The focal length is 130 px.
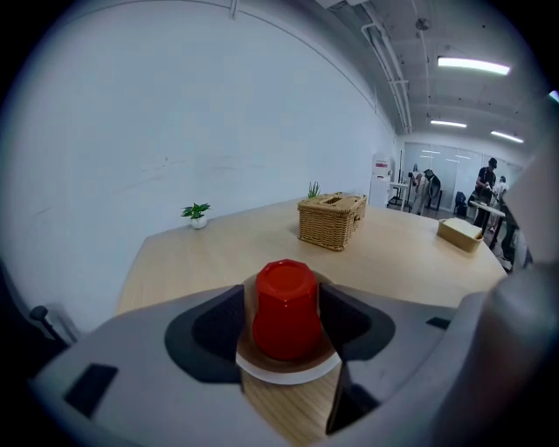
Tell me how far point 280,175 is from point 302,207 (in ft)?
1.754

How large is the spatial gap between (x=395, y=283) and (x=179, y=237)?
1.911 ft

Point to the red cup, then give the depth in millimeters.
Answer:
[286,313], 78 millimeters

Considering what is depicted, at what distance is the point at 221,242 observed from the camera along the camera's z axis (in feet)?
1.144

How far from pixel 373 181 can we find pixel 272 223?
235.9cm

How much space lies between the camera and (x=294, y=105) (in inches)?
28.26

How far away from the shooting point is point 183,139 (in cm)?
42.3

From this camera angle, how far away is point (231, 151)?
0.568m

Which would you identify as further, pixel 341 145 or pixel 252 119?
pixel 341 145

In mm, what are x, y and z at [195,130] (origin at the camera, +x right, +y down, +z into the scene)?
(-376, -395, 441)

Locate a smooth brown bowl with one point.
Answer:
(287, 360)

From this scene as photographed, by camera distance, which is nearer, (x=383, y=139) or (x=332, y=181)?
(x=332, y=181)

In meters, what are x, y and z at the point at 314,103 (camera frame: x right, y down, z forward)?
(0.248, -0.933, 0.816)

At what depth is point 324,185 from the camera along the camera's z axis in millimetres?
1085

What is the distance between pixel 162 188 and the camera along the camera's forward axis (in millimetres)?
416

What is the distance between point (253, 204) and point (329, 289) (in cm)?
66.3

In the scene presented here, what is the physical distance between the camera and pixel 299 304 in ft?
0.259

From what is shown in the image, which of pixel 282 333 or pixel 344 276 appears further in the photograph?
pixel 344 276

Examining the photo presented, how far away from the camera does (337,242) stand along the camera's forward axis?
0.280 metres
